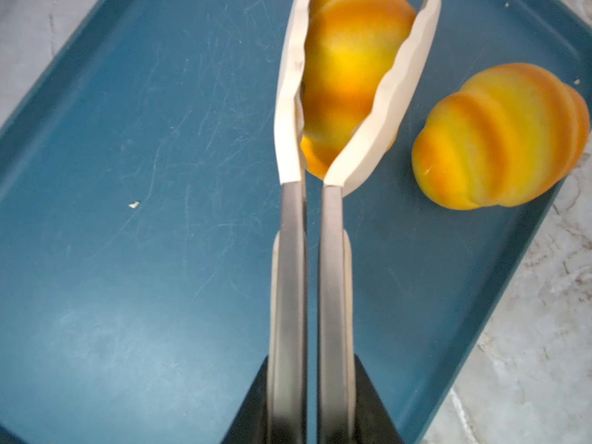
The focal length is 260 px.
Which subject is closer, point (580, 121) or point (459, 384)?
point (580, 121)

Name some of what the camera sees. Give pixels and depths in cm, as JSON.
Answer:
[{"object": "dark-blue flat tray", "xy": [106, 191], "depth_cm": 14.9}, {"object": "striped golden toy croissant", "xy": [348, 69], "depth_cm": 10.1}]

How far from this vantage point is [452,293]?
6.13 inches

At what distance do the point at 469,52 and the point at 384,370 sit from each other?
19.3 centimetres

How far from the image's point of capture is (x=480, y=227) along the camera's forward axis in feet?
0.516

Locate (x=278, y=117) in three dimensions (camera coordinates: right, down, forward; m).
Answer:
(-0.006, -0.036, 0.097)

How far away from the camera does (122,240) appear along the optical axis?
149 mm

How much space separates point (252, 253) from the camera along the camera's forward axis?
0.494ft

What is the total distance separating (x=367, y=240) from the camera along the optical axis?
15.3 cm

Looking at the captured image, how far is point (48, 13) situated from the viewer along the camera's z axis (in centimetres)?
15.7

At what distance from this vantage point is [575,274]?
164mm

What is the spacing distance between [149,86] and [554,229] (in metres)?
0.266

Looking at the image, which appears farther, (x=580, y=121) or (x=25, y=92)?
(x=25, y=92)

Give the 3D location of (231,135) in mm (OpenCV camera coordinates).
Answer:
(-36, -46, 151)

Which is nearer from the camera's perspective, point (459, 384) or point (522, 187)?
point (522, 187)

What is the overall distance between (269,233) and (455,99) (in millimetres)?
118

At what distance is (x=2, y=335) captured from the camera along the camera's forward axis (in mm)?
149

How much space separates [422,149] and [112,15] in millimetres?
183
